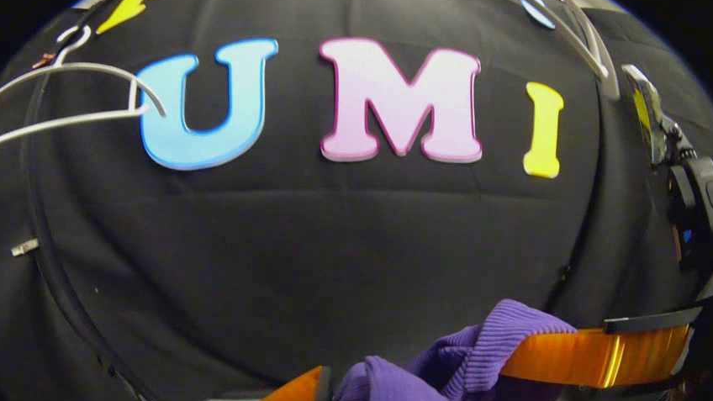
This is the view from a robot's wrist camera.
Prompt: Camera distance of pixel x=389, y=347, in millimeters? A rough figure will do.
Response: 595

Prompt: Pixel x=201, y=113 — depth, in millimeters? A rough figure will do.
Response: 433

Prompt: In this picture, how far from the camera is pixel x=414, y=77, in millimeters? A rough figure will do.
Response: 472

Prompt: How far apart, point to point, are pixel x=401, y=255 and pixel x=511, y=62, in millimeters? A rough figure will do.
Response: 595

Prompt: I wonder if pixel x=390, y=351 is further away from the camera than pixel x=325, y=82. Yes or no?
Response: yes

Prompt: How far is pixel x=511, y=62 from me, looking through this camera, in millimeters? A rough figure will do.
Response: 491

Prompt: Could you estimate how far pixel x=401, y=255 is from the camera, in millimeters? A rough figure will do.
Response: 542

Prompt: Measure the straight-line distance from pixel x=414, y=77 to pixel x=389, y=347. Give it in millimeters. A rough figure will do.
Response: 716

